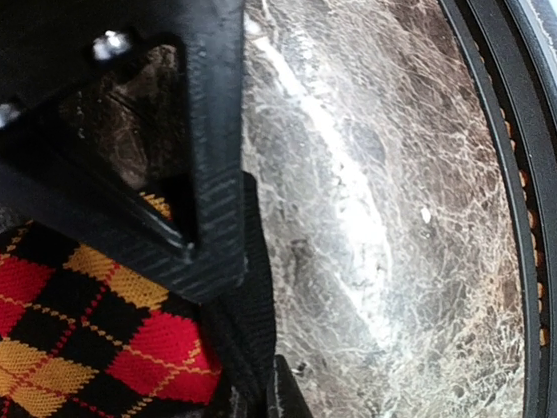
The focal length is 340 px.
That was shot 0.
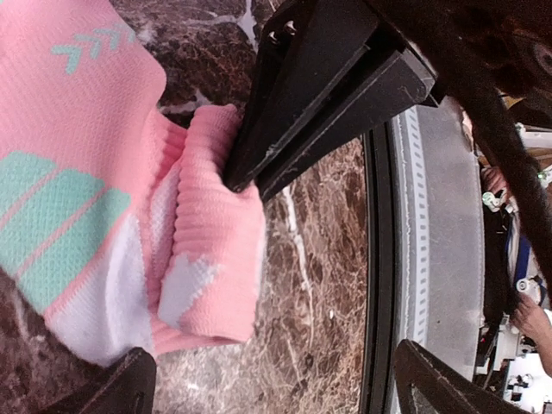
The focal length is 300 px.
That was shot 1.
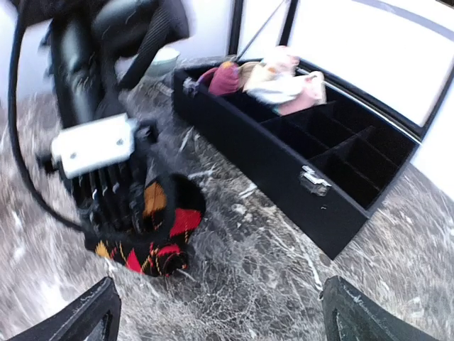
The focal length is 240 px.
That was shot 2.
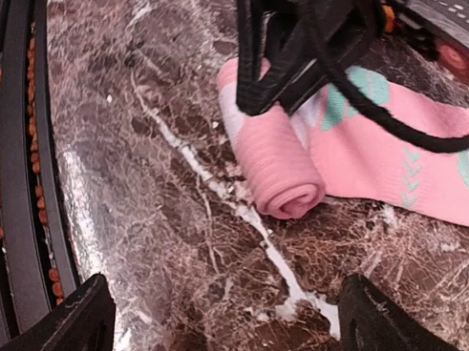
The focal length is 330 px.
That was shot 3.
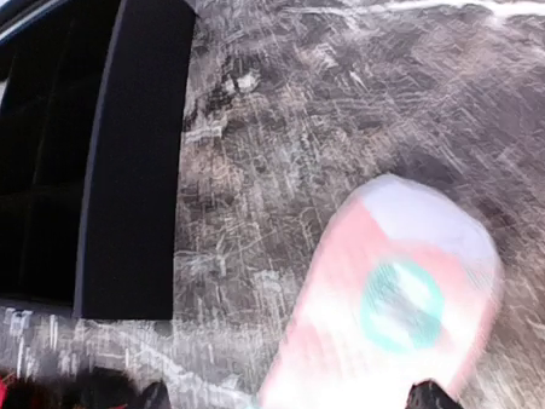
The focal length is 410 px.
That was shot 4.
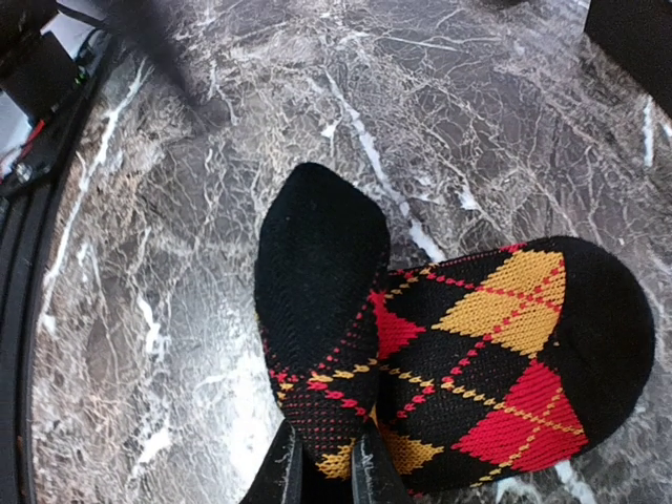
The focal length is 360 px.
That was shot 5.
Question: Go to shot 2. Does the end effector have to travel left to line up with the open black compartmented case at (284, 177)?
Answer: Nope.

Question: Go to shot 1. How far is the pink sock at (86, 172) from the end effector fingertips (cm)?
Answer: 8.9

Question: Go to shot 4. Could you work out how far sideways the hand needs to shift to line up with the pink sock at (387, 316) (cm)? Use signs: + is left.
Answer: -4.6

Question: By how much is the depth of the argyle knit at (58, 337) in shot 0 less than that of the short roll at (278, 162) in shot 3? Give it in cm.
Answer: 4.8

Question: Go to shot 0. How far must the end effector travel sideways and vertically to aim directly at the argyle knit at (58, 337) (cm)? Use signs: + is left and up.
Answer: [6.6, 0.3]

